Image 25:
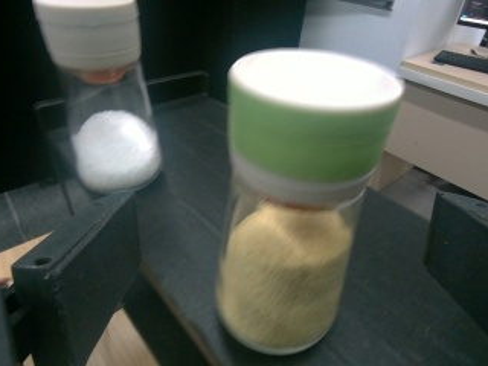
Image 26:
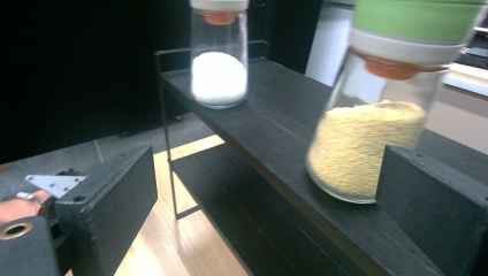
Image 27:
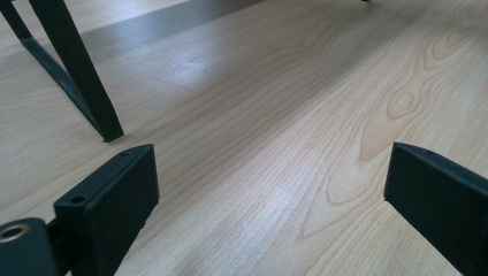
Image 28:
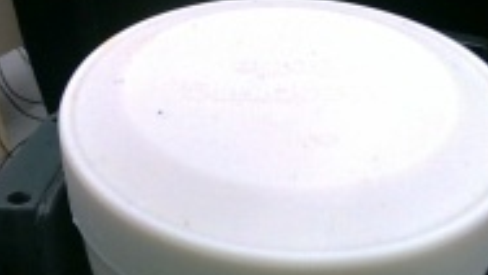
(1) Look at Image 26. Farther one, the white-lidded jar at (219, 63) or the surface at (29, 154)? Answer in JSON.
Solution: {"answer": "surface at (29, 154)"}
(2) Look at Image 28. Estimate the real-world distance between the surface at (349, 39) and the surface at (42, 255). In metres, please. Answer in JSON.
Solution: {"answer_m": 0.05}
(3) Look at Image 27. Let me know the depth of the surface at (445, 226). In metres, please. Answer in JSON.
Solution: {"answer_m": 0.06}
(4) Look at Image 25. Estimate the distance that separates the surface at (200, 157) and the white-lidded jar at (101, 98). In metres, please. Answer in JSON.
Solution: {"answer_m": 0.11}
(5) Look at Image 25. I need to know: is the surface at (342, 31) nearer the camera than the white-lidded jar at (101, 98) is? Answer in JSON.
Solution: {"answer": false}
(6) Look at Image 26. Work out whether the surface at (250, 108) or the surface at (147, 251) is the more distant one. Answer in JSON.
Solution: {"answer": "surface at (147, 251)"}
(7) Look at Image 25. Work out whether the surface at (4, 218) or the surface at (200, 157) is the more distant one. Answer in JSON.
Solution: {"answer": "surface at (4, 218)"}
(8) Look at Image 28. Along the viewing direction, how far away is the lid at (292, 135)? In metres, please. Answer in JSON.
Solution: {"answer_m": 0.07}
